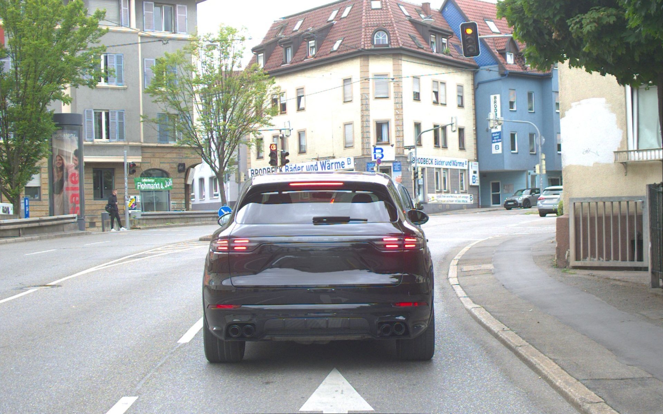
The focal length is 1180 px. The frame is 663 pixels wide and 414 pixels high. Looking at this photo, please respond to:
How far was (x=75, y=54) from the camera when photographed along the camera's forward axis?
138 feet

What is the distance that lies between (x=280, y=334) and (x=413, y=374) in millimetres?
1175

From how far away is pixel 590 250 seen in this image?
19005mm

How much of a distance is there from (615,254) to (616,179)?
1.20 meters

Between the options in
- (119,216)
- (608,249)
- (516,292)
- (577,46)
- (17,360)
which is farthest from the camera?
(119,216)

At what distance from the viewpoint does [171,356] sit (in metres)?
10.9

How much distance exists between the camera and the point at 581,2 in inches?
518

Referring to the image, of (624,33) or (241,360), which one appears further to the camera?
(624,33)

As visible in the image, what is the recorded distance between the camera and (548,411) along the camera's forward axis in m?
7.95

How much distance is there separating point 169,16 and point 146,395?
225ft

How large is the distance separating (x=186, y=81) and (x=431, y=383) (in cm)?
6346

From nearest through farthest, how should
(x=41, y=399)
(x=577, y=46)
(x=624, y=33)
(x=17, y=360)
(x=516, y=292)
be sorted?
(x=41, y=399) < (x=17, y=360) < (x=624, y=33) < (x=577, y=46) < (x=516, y=292)

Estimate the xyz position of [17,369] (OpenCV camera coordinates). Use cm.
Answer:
(-268, 143, 1017)

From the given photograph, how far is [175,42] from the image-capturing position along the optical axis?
7108 centimetres

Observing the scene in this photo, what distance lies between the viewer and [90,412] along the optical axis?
8176mm

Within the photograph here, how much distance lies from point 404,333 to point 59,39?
34.8m

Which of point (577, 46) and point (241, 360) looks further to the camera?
point (577, 46)

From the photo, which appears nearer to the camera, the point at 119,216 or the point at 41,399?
the point at 41,399

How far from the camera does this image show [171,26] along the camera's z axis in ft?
248

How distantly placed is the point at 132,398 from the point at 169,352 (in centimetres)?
241

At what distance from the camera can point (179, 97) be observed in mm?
65673

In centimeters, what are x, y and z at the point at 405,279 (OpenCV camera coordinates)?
(60, 60, 932)

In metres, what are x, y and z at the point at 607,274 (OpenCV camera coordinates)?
(4.35, 1.12, 18.49)
